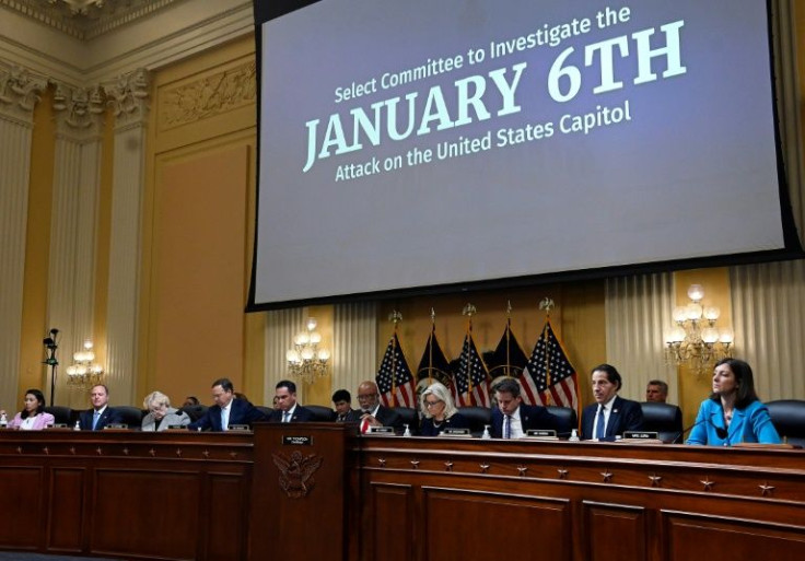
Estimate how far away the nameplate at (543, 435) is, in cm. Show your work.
Opposite edges: (525, 434), (557, 435)
Real span across the line of sight ≈ 15.8 cm
Span in pixels = √((557 − 525)² + (435 − 434)²) = 32 px
Focal length ≈ 890 px
Depth = focal length × real span / span in pixels = 890 × 15.8 / 32 = 439.4 cm
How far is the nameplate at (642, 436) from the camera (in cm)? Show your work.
Opposite edges: (621, 435), (658, 436)
Real span across the line of sight ≈ 16.1 cm
Span in pixels = √((658 − 621)² + (436 − 435)²) = 37 px
Depth = focal length × real span / span in pixels = 890 × 16.1 / 37 = 387.3 cm
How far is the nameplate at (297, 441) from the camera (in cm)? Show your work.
Opposite edges: (282, 439), (312, 441)
Real span across the line of sight ≈ 16.4 cm
Span in pixels = √((312 − 282)² + (441 − 439)²) = 30 px
Depth = focal length × real span / span in pixels = 890 × 16.4 / 30 = 486.5 cm
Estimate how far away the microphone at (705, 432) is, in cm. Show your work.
Opposite edges: (685, 443), (731, 443)
Real span across the line of sight ≈ 21.8 cm
Span in pixels = 731 − 685 = 46 px
Depth = focal length × real span / span in pixels = 890 × 21.8 / 46 = 421.8 cm
